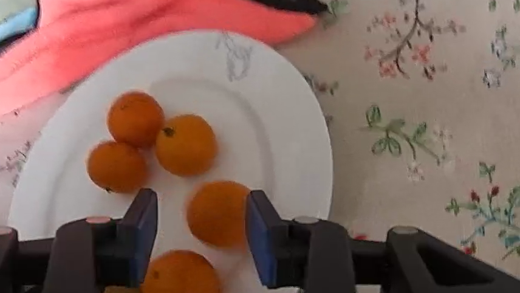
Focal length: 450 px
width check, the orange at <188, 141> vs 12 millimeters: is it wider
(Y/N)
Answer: Y.
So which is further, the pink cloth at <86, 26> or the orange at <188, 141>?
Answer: The pink cloth.
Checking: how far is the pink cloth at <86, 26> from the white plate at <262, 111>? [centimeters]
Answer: 15.7 centimeters.
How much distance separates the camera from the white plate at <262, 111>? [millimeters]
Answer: 225 millimeters.
